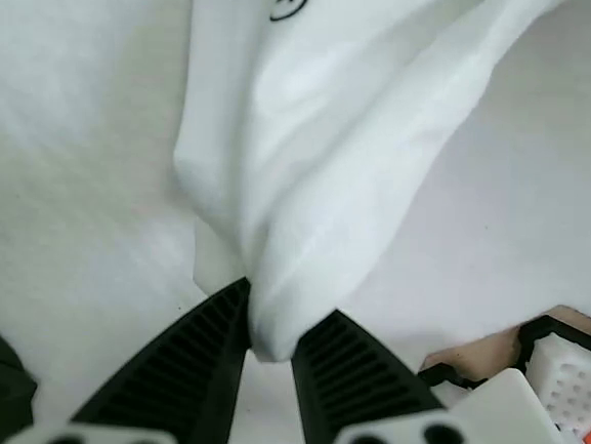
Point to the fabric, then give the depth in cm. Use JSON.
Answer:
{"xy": [326, 130], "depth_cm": 13.2}

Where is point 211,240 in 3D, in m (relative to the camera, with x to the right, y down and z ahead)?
(-0.032, 0.007, 0.176)

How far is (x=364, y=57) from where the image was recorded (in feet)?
0.447

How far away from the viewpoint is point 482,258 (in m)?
0.201

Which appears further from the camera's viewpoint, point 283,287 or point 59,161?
point 59,161

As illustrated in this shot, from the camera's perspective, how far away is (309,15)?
0.130 meters

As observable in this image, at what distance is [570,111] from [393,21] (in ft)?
0.276

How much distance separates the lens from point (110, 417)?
0.081 meters

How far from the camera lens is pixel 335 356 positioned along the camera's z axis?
104 millimetres

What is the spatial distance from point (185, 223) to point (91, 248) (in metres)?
0.039

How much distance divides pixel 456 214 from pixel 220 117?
0.341ft

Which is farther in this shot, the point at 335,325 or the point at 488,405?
the point at 488,405

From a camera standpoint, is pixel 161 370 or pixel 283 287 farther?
pixel 283 287

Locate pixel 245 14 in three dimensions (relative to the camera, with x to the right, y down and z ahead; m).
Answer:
(-0.016, -0.065, 0.146)

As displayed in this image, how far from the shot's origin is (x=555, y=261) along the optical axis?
0.205 meters

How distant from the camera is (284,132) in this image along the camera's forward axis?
0.132 meters

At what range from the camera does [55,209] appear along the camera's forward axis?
0.574 ft

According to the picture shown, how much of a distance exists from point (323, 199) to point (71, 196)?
0.341 ft
